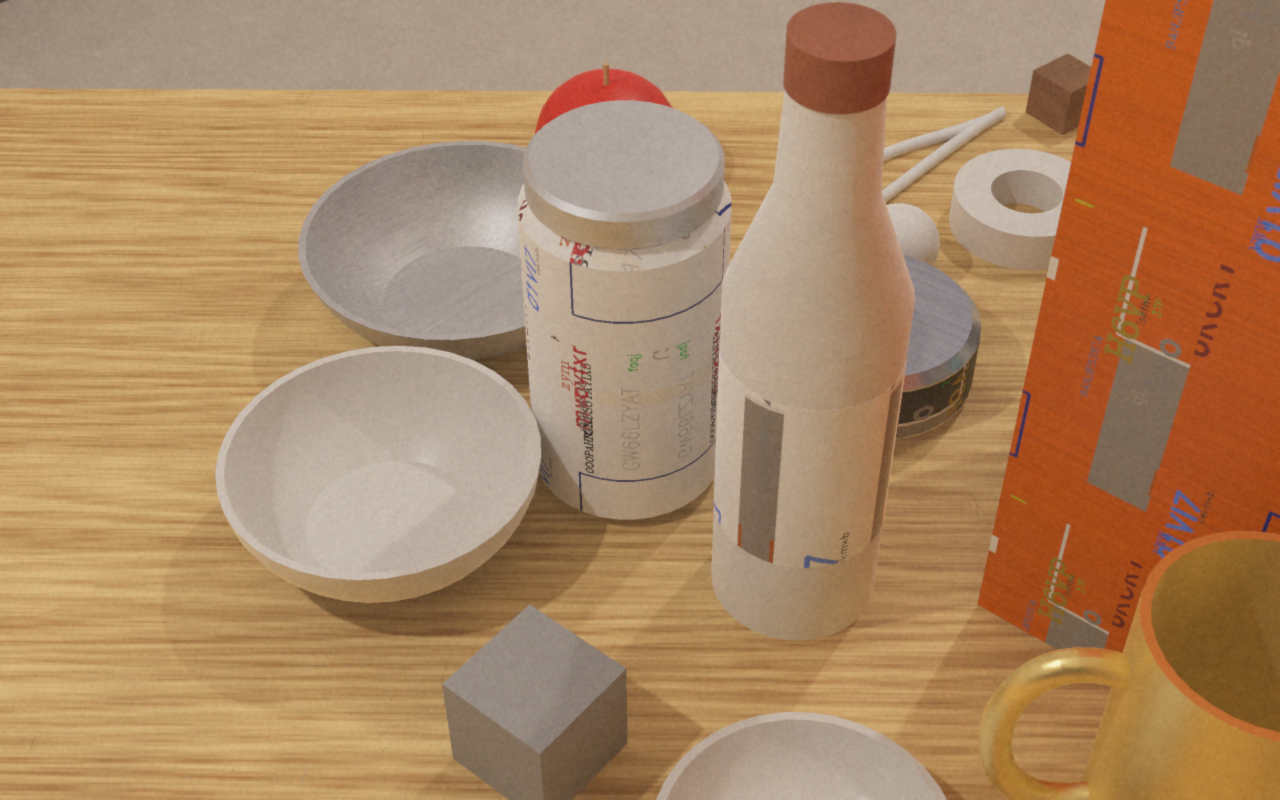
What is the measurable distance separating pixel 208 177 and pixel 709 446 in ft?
1.018

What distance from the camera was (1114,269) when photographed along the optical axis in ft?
1.592

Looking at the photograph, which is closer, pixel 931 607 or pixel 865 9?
pixel 865 9

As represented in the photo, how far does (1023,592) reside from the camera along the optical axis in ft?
1.938

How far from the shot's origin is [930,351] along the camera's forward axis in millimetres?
657

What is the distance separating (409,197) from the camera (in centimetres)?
75.1

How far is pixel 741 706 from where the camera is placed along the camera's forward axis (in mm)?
580

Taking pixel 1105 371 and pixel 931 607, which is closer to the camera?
pixel 1105 371

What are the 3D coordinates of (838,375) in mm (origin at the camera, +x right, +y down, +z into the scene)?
(60, -7, 511)

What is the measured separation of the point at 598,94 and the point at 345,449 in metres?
0.200

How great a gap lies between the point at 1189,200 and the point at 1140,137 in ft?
0.071

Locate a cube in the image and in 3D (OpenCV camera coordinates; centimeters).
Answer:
(1059, 93), at (20.1, -14.7, 80.9)

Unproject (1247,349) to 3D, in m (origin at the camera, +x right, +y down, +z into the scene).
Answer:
(0.170, -0.014, 0.471)

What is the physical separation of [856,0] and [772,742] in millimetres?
2045

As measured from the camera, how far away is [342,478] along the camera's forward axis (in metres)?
0.653

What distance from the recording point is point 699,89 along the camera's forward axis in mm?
2294

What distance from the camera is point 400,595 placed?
1.913 ft

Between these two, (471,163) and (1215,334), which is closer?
(1215,334)
